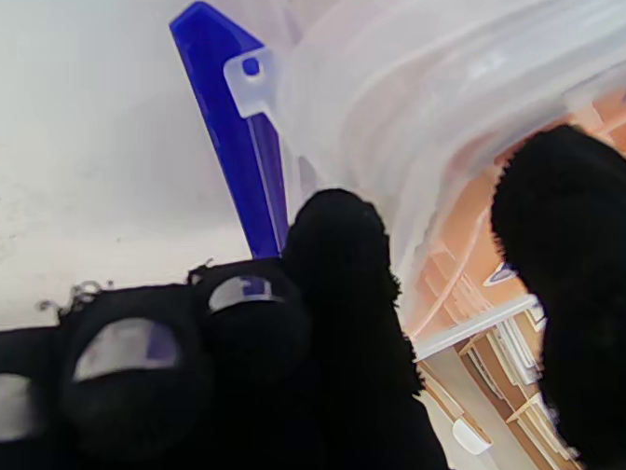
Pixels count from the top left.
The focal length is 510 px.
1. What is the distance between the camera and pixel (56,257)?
Maybe 205 mm.
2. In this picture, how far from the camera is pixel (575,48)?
92 mm, roughly.
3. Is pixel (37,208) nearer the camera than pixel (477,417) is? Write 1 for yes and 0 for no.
1
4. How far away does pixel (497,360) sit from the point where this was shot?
Somewhere near 801 mm.
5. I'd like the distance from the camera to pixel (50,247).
Depth: 198 mm.
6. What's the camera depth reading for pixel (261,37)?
Looks like 152 mm.
